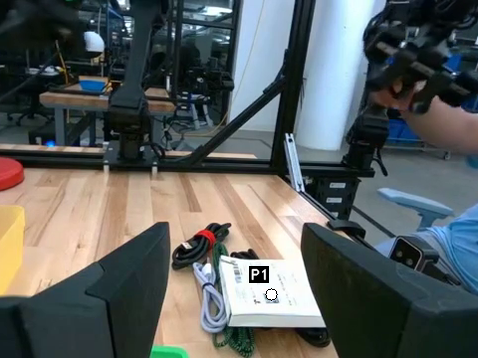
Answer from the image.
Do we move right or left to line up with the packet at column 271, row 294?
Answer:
right
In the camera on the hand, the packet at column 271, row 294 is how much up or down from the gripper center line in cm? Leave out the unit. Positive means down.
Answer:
+15.0
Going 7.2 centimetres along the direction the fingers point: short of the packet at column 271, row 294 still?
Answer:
yes
